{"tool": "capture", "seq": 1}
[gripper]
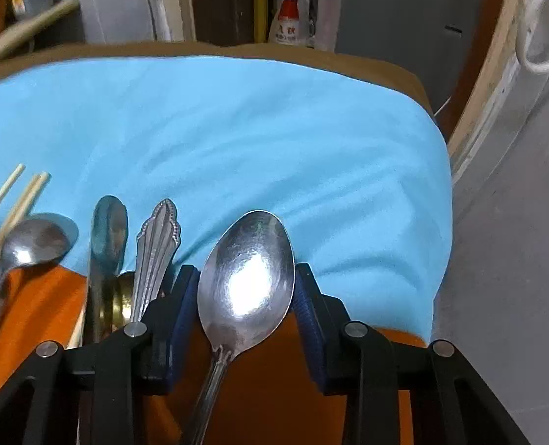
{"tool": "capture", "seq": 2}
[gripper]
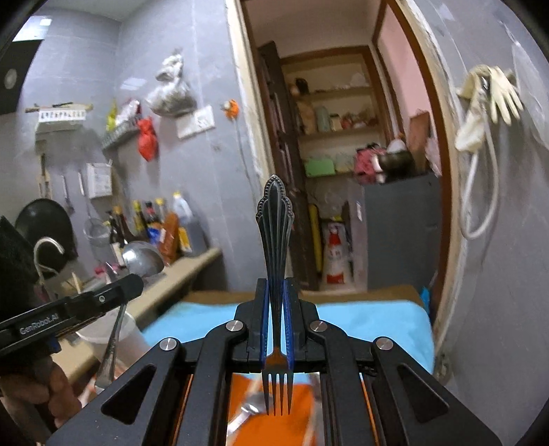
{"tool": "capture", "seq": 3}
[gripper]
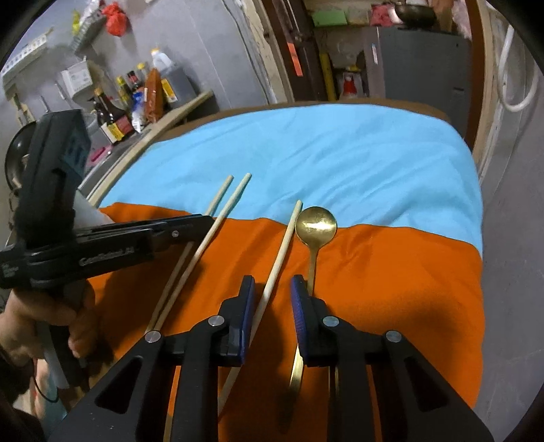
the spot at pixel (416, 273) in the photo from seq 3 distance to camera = 4.0 inches.
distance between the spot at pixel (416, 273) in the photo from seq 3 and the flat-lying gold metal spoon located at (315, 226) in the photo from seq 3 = 2.9 inches.
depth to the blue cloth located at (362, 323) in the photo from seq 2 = 11.5 inches.
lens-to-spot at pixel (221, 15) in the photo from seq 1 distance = 44.0 inches.
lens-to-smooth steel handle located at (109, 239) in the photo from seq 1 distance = 4.5 inches.
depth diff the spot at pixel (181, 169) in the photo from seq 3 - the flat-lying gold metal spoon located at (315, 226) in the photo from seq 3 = 3.5 inches.
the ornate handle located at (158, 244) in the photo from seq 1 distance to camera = 4.6 inches.
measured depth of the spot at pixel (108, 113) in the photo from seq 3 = 20.9 inches.
